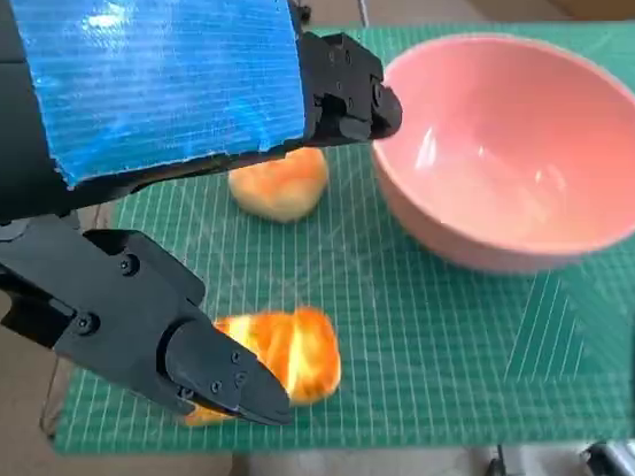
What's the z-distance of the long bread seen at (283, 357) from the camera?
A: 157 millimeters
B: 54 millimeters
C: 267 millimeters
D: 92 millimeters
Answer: C
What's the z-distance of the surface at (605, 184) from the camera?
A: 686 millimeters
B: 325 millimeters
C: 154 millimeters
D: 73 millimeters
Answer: B
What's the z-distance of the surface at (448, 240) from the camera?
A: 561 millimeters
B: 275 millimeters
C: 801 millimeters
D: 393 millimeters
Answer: B
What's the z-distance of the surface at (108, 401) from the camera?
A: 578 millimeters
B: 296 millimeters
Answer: B
